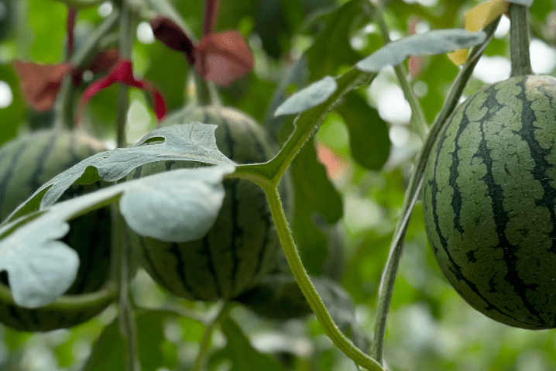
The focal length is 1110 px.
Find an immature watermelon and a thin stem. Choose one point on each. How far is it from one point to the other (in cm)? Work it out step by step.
Immature watermelon: pixel (231, 227), depth ≈ 73.6 cm
Thin stem: pixel (128, 331), depth ≈ 78.3 cm
Difference in the image plane ≈ 10.8 cm
Depth difference = 78.3 − 73.6 = 4.7 cm
Distance = √(difference in the image plane² + depth difference²) = √(10.8² + 4.7²) = 11.8 cm
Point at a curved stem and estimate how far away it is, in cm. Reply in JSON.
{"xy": [314, 293], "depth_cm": 59.7}
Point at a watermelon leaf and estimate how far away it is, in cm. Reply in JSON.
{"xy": [135, 158], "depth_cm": 58.0}
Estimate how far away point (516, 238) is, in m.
0.601
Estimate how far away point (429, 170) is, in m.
0.645
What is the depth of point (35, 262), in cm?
47.9
